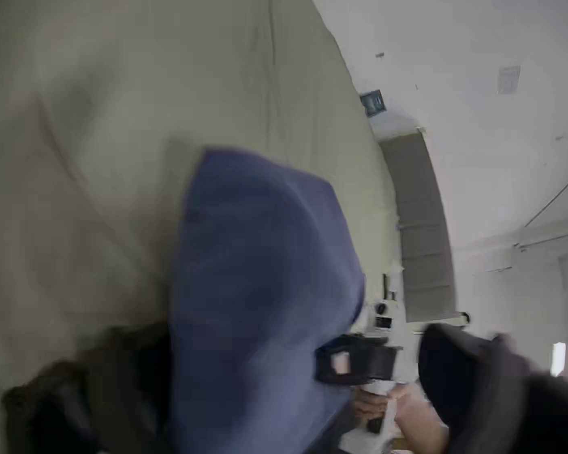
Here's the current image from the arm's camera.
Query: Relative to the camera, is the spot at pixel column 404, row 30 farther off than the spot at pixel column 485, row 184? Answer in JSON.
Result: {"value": false}
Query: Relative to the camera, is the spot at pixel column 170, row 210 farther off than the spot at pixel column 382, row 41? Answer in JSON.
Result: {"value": false}
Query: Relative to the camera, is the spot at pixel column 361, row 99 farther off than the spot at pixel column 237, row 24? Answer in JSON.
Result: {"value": true}
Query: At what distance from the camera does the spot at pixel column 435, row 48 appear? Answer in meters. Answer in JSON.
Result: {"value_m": 0.73}
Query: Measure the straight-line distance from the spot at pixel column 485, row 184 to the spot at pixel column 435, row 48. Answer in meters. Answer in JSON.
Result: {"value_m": 1.89}
